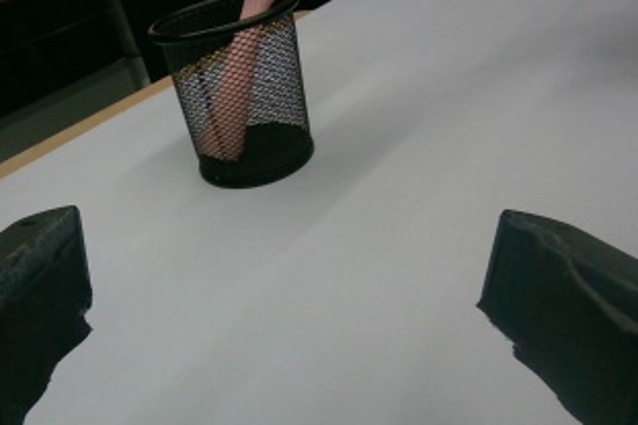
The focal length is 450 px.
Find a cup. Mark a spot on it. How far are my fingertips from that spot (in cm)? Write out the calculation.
Where the fingertips would meet: at (294, 254), depth: about 11.2 cm
Cup: at (230, 48), depth: about 23.9 cm
Ahead = object depth - fingertip depth = 23.9 - 11.2 = 12.7 cm
Right of the fingertips: about -2.3 cm
Down from the fingertips: about -10.9 cm
Total distance = sqrt(ahead^2 + right^2 + down^2) = sqrt(12.7^2 + (-2.3)^2 + (-10.9)^2) = 16.9 cm
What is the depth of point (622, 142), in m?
0.249
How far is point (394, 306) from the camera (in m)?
0.193
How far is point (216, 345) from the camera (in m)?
0.197
